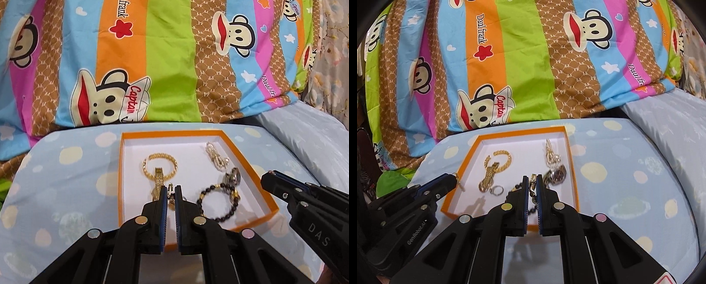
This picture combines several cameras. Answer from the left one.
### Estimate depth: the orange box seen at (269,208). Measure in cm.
18.4

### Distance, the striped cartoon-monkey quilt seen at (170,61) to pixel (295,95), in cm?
71.7

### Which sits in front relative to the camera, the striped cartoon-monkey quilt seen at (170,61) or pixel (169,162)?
pixel (169,162)

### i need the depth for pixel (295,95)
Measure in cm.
63.6

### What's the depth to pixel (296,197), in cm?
8.7

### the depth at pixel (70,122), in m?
0.342

